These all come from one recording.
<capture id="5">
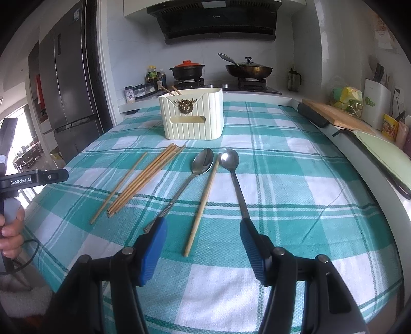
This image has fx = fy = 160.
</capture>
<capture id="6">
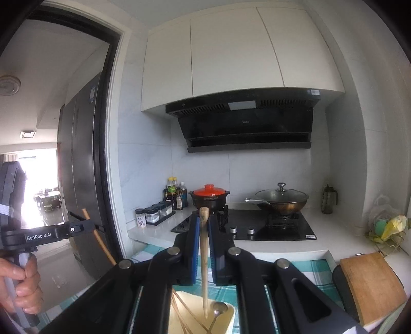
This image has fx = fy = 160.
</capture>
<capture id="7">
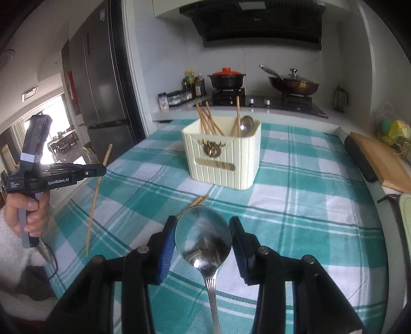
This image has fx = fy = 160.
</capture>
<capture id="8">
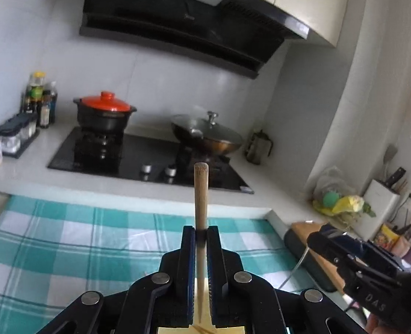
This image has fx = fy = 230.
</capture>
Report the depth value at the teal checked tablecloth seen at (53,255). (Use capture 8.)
roughly 39.7 cm
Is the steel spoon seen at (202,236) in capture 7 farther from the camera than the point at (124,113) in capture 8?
no
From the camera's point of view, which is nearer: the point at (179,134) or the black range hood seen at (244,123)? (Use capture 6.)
the black range hood seen at (244,123)
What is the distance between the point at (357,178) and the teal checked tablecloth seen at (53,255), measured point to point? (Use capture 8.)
roughly 115.1 cm
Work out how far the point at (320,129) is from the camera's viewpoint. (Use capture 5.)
roughly 41.1 cm
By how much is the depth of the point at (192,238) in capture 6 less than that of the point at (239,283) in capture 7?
9.6 cm
